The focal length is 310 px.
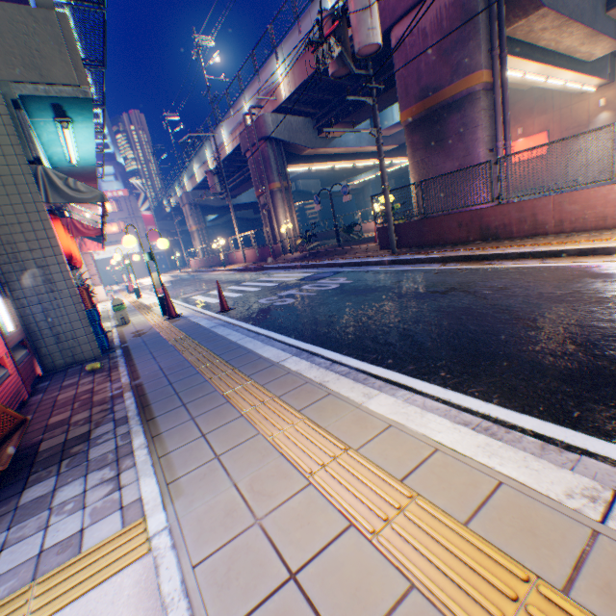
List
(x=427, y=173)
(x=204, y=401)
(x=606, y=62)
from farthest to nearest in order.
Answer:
(x=606, y=62)
(x=427, y=173)
(x=204, y=401)

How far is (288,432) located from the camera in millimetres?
2195

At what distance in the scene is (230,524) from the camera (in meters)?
1.57

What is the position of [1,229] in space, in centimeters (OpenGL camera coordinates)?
(-461, 118, -463)

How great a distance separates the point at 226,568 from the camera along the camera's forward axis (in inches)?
53.5

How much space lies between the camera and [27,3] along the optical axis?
6664mm

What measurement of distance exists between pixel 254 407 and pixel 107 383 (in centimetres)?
261

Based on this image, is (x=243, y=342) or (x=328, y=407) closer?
(x=328, y=407)

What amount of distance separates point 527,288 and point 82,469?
6074 mm

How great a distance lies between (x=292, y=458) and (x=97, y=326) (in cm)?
536

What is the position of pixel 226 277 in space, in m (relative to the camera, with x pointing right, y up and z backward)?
(-4.87, 1.81, -18.44)

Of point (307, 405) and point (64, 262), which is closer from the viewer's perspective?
point (307, 405)

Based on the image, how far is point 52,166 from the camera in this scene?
761cm

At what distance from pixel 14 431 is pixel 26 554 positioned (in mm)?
1613

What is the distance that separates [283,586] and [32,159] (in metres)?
6.48

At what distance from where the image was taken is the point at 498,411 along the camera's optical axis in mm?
2299

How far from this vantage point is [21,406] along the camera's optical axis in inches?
153

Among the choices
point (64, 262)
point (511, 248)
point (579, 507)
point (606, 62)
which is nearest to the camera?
point (579, 507)

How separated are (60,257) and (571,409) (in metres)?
6.74

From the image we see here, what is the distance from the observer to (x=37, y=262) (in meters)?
4.89

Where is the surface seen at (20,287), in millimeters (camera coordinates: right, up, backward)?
(-4482, 323, -4805)

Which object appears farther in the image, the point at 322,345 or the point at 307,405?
the point at 322,345

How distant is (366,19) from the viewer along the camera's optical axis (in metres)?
8.66
